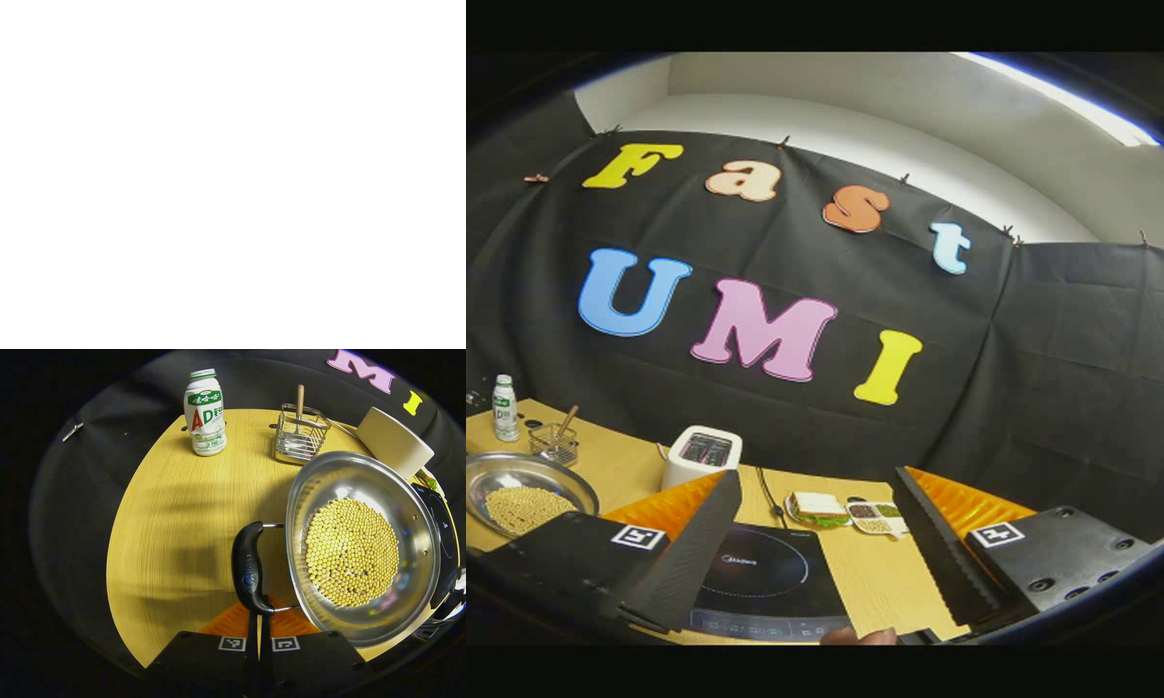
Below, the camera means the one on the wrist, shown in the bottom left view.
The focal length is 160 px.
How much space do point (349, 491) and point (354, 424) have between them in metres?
0.596

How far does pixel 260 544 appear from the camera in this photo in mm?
183

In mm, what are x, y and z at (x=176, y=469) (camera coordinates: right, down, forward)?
(-100, -102, 242)

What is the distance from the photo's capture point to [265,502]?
211 mm

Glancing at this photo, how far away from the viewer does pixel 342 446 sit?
11.40 inches

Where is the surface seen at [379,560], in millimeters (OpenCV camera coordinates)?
(208, 63, 145)

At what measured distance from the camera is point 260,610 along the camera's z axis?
0.304 ft

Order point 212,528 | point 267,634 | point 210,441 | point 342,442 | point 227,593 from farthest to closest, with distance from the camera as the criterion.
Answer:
point 342,442, point 210,441, point 212,528, point 227,593, point 267,634

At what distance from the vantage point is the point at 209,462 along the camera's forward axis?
0.249 meters

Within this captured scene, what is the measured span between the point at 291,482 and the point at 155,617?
29.2cm

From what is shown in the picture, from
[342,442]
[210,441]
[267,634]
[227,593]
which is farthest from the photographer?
[342,442]

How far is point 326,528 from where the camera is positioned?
17.6 cm

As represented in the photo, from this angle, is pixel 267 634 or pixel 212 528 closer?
pixel 267 634

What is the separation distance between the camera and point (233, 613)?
0.328ft

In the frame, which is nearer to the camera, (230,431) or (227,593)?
(227,593)

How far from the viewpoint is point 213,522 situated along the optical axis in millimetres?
199

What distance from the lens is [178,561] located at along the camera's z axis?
0.175 metres

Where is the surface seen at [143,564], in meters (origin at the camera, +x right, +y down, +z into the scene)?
(-0.119, 0.058, 0.172)

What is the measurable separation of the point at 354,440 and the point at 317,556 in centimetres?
45.3

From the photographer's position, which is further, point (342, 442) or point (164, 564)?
point (342, 442)

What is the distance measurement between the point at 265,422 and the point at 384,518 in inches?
14.75

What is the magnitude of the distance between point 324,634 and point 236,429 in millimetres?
410

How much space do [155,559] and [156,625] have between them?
0.097 meters
